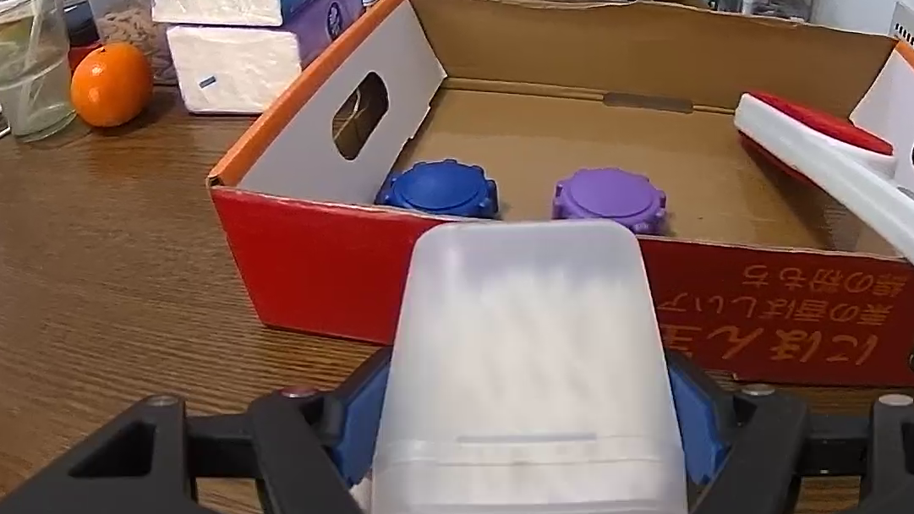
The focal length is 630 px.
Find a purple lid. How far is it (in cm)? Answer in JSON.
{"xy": [616, 194], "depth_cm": 28.9}
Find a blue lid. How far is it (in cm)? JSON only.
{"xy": [447, 187], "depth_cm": 29.1}
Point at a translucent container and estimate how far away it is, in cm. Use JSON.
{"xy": [545, 446], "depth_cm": 9.5}
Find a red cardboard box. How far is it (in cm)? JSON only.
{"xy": [771, 286], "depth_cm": 18.9}
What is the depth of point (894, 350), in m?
0.20
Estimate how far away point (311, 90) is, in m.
0.27
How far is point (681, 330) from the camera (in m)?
0.21
